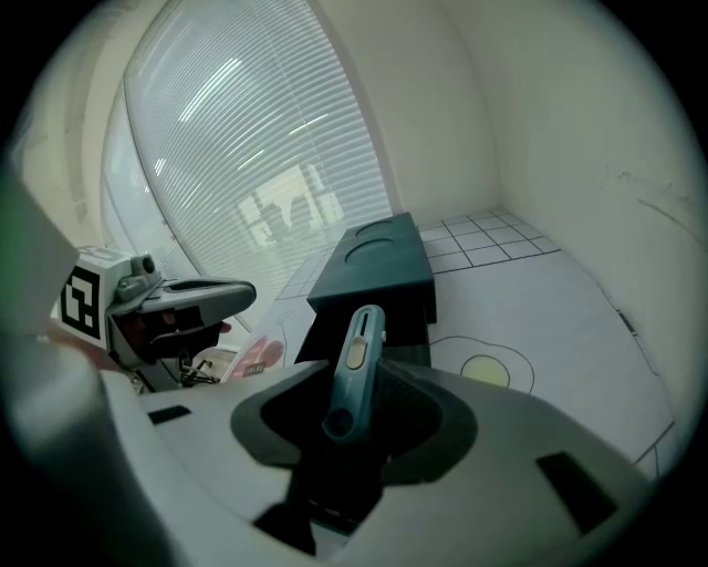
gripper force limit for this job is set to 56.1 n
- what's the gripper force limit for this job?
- the gripper force limit is 56.1 n.
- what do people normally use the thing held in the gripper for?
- cutting things like paper or tape
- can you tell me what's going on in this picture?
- a gripper is holding a small cutter with a slider over a white table, with a dark block ahead, another gripper off to the left and window blinds behind.
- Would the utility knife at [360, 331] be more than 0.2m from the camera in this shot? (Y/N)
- N.
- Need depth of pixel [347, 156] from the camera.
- Roughly 0.377m.
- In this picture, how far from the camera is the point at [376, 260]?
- Roughly 0.214m.
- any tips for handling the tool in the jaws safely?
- keep the blade retracted and hold it by the handle
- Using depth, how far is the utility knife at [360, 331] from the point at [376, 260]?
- Roughly 0.117m.
